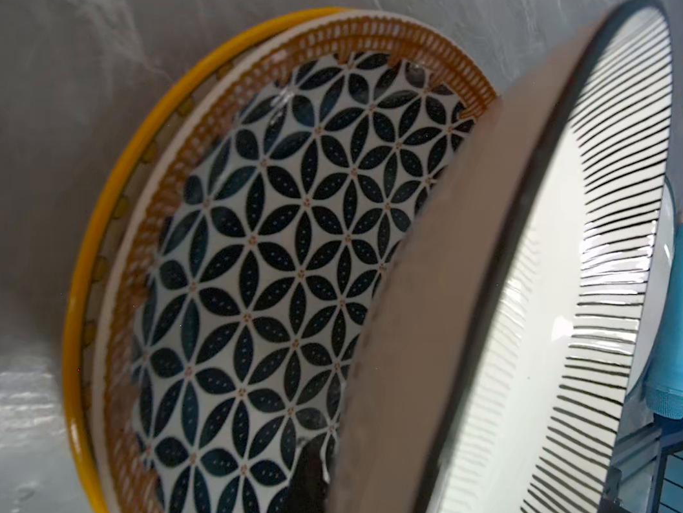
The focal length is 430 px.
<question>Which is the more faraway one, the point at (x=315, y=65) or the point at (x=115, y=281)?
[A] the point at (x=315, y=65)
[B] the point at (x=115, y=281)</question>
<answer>A</answer>
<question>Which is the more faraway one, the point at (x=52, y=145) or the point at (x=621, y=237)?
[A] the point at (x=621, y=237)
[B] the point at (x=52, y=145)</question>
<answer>A</answer>
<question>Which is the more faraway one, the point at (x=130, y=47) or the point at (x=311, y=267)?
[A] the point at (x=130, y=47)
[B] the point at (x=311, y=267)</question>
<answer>B</answer>
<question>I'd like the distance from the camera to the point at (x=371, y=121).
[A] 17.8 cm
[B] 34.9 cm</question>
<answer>A</answer>
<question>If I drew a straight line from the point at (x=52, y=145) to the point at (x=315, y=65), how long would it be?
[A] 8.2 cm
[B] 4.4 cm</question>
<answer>A</answer>
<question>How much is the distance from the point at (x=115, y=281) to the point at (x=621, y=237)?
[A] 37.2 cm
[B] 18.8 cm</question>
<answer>B</answer>
